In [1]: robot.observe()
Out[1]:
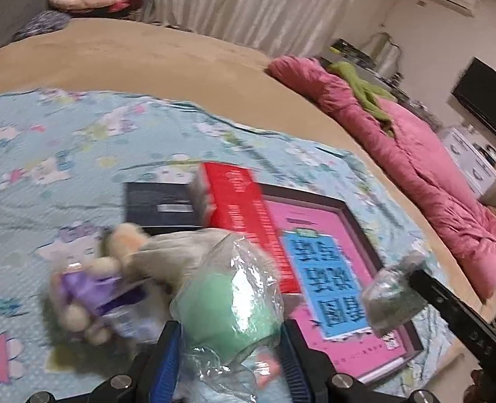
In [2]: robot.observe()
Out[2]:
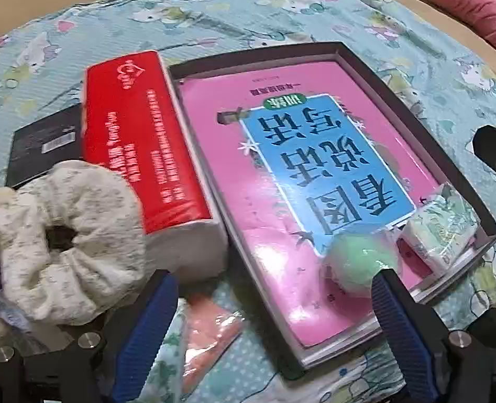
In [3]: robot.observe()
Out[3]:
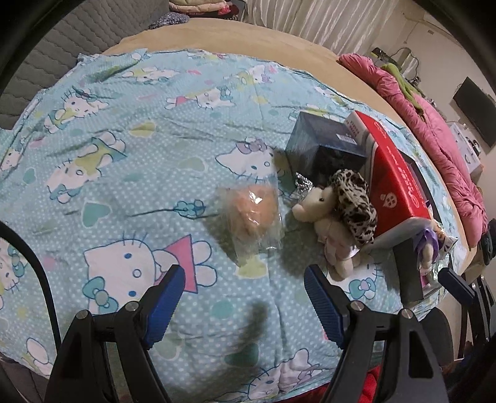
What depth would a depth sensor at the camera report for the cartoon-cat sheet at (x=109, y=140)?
around 18.1 cm
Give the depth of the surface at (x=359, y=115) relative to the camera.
around 20.7 cm
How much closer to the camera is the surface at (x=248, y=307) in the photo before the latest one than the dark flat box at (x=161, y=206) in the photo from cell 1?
4.7 cm
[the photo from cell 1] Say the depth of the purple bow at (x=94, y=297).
around 16.7 cm
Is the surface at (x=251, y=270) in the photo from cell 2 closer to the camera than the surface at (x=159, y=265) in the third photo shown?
no
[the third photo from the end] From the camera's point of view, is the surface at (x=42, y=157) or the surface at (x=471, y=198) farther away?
the surface at (x=471, y=198)
